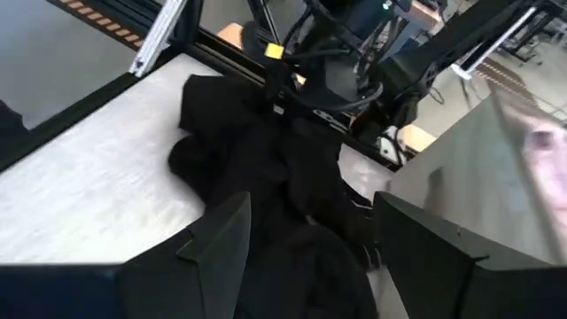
The surface at (x=203, y=172) — depth?
14.0 inches
distance from camera to the surface at (x=420, y=203)?
15.2 inches
What's the z-distance of the surface at (x=230, y=120) from the camera?
14.4 inches
Compute the depth of the surface at (x=282, y=198) in camera coordinates.
14.1 inches
Next, the distance between the surface at (x=434, y=195) and the surface at (x=282, y=198).
7.8 inches
Please determine how far apart the surface at (x=241, y=154) and the surface at (x=203, y=172) are.
2.2 inches
